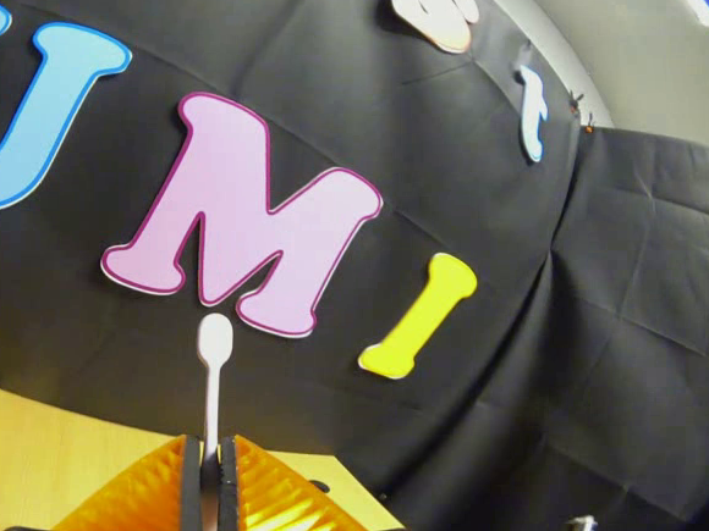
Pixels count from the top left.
Tell me the distance between the camera and the surface at [66, 208]. Say it as you would aloud. -> thirty-eight centimetres
Estimate the distance between the camera and the surface at [470, 183]. Say it as you would aloud. -> seventy-three centimetres
As seen in the photo, which lies farther from the camera: the surface at [544, 193] or the surface at [50, 324]? -> the surface at [544, 193]
Distance of the surface at [311, 127] from camera < 100 centimetres? (yes/no) -> yes
Using depth, how far is the surface at [311, 127] from the surface at [470, 183]? Say it as you would aloud. -> thirty-five centimetres
From the camera, how far is the surface at [307, 70]? Say it as you would aloud. -> fifty-one centimetres
Checking: how far is the surface at [66, 208] from the surface at [307, 70]? Say it as you would aloud. -> forty centimetres
